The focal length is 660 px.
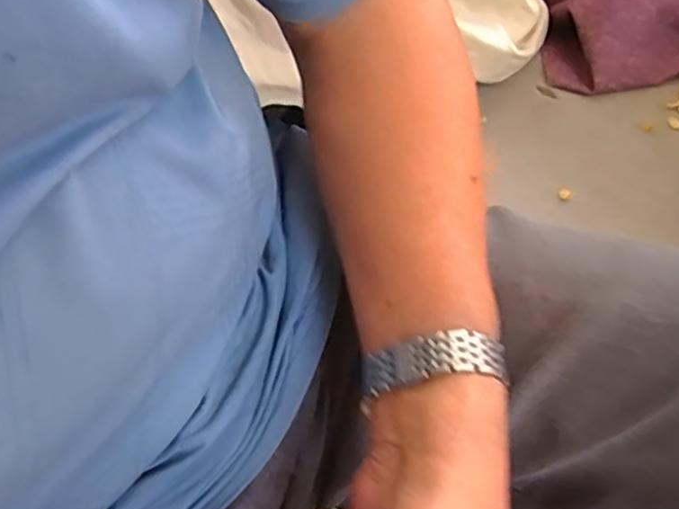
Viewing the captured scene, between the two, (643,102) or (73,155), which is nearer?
(73,155)

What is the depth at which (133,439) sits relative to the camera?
24.1 cm

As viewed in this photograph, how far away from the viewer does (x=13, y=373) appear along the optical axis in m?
0.203

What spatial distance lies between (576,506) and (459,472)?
13.4 centimetres

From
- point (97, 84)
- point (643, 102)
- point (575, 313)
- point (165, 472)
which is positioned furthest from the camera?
point (643, 102)

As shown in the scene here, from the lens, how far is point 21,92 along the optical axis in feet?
0.612

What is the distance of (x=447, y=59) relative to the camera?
0.296 metres

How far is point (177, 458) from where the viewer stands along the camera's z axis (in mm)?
262

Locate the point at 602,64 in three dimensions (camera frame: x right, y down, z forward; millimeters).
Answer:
(384, -276, 944)

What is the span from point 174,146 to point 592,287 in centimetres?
18.8

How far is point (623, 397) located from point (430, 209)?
0.394ft

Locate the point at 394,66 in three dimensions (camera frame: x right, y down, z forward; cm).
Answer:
(2.4, -7.9, 28.4)

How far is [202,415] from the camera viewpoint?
0.267 metres

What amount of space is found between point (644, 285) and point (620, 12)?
0.781 m

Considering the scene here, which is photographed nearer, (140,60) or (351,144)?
(140,60)

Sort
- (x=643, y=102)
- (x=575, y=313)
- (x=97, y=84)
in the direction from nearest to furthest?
(x=97, y=84)
(x=575, y=313)
(x=643, y=102)

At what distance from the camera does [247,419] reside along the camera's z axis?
0.907 ft

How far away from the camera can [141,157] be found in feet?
0.778

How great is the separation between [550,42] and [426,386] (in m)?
0.927

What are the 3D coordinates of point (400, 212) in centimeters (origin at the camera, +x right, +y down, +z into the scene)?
(2.6, -1.7, 26.9)

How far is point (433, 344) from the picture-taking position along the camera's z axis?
245mm
